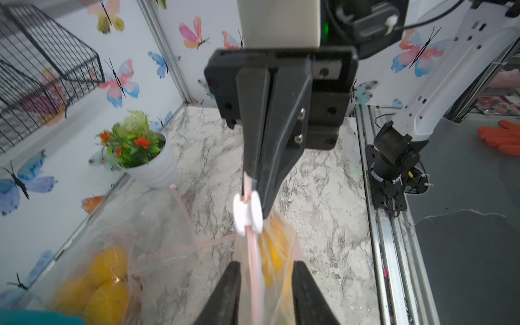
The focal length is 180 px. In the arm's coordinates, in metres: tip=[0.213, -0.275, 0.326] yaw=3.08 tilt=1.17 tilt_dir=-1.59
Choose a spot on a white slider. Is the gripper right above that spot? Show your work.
White slider: pixel (247, 213)
Spot straight below the gripper: (279, 312)
Gap right in the image ≈ -0.004 m
Gap up in the image ≈ 0.016 m
Image right, in the arm's axes = (cos(yaw), sin(yaw)) = (cos(3.08), sin(3.08)) = (-0.998, 0.062)
Image up, in the arm's axes = (-sin(yaw), cos(yaw)) = (-0.062, -0.998)
Move = gap right × image right + gap up × image up = -0.004 × (-0.998, 0.062) + 0.016 × (-0.062, -0.998) = (0.003, -0.016) m
Goal = tip + move = (0.213, -0.275) + (0.003, -0.016) = (0.216, -0.291) m
Length of the move = √(0.003² + (-0.016)²) = 0.016 m
Lined up (within 0.02 m)? 0.016 < 0.02, so yes
